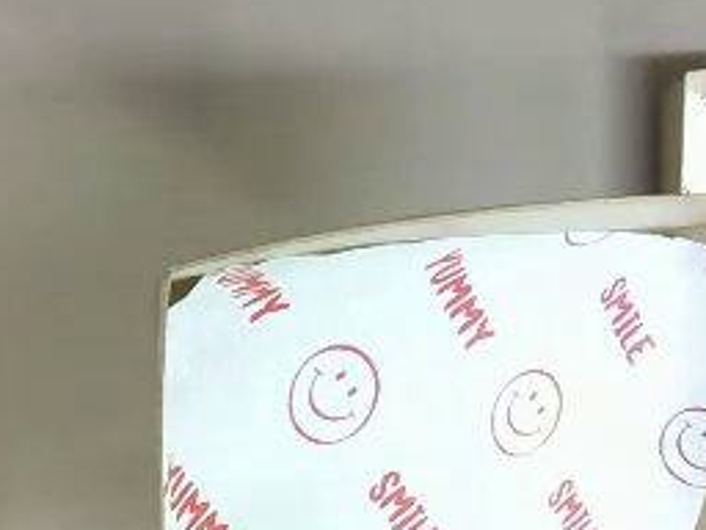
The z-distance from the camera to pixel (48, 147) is 0.327 m.
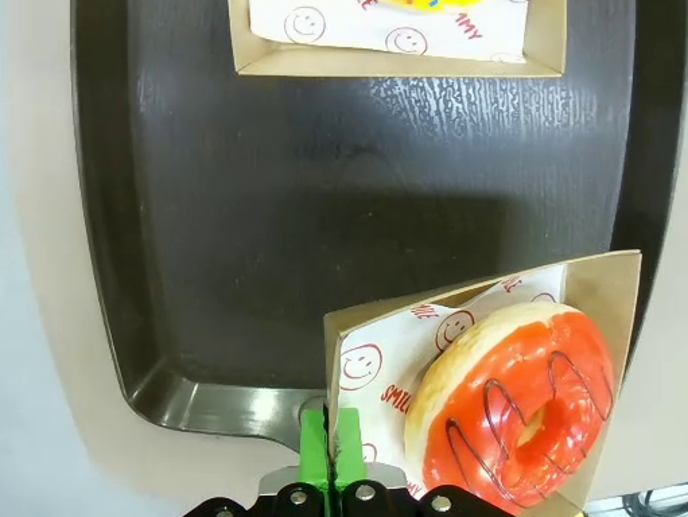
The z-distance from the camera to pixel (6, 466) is 1.408 m.
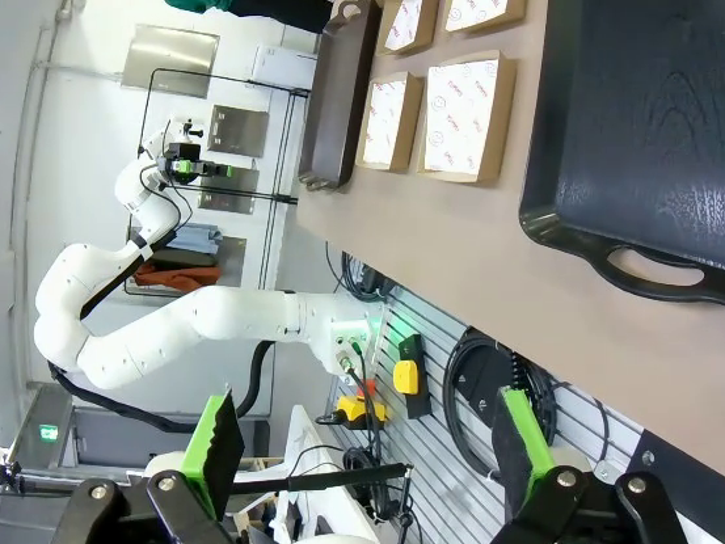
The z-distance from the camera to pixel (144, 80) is 3.557 m.
